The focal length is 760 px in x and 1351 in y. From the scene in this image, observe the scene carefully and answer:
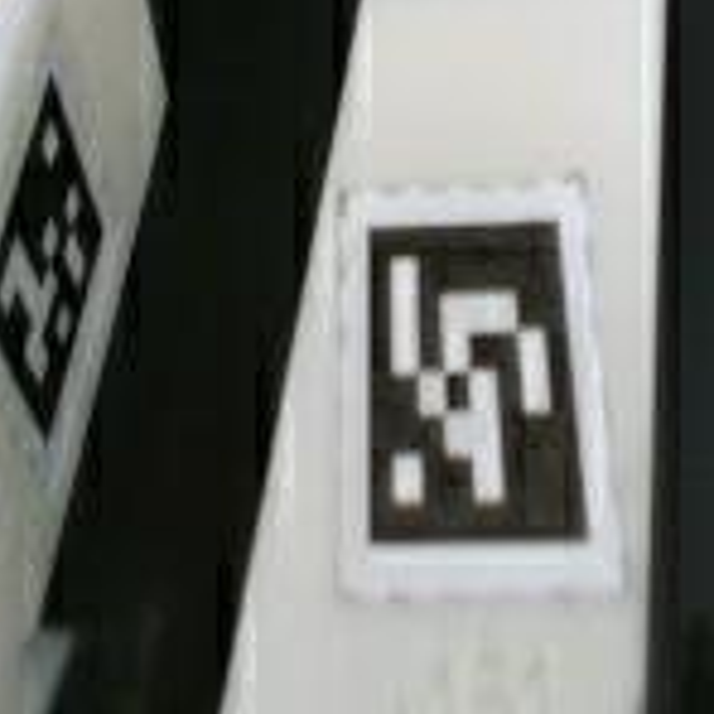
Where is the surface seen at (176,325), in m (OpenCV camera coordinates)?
(-0.028, -0.003, 0.118)

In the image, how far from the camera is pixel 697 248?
11.7 cm

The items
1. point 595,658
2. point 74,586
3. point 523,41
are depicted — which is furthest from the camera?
point 74,586

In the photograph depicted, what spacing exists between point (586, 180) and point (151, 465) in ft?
0.213

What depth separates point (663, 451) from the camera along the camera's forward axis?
0.108 metres

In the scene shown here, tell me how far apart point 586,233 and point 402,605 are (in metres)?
0.029

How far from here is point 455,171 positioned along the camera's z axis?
81 millimetres

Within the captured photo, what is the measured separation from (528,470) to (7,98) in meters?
0.063

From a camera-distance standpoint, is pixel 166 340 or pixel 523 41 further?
pixel 166 340

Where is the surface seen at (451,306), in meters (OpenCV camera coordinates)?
(0.009, -0.003, 0.076)

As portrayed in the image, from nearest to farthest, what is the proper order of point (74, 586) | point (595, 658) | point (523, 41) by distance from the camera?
point (595, 658) < point (523, 41) < point (74, 586)

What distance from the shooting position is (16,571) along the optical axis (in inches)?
3.90

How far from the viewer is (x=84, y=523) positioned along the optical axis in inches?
4.29

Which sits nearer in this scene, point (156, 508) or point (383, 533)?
point (383, 533)

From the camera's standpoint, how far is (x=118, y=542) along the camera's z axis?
0.354 feet

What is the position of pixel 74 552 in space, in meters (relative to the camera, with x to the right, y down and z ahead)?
(-0.039, 0.015, 0.108)

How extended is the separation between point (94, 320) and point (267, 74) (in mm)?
39

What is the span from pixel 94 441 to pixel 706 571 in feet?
0.283

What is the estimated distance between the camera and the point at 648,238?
7.7 centimetres

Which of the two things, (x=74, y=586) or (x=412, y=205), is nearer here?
(x=412, y=205)

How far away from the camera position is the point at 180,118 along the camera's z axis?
13.0 cm

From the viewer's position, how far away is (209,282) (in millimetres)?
120
